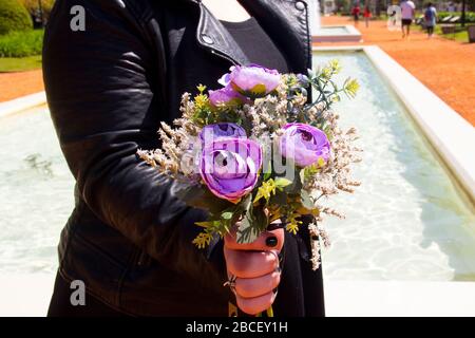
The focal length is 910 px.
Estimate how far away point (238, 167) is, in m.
0.987
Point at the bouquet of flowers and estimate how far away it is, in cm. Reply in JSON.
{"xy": [261, 152], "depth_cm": 101.4}
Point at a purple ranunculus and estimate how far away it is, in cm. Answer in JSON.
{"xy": [230, 167], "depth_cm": 98.8}
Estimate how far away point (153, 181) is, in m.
1.115
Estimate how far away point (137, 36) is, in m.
1.162
